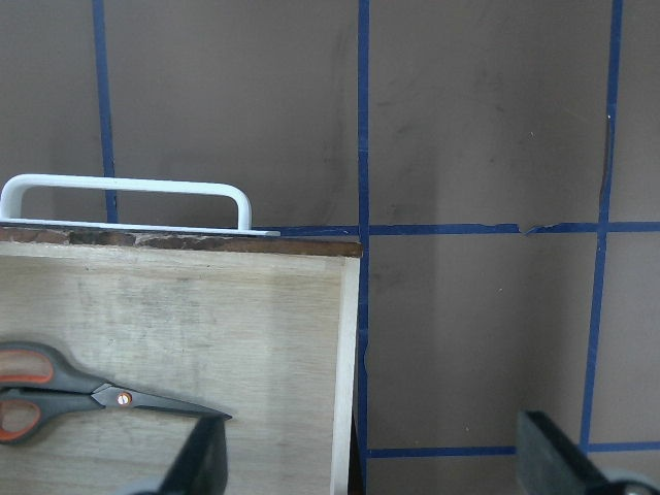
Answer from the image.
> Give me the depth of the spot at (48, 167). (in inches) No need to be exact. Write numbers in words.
Eighteen inches
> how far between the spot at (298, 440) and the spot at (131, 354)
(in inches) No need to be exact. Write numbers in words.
Six inches
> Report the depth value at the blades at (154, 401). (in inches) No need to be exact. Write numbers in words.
Fourteen inches
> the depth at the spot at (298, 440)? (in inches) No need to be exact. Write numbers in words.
Fifteen inches
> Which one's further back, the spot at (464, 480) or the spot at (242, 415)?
The spot at (464, 480)
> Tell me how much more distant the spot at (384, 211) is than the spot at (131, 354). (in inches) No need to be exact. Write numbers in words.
Four inches
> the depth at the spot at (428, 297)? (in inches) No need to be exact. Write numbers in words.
Nineteen inches
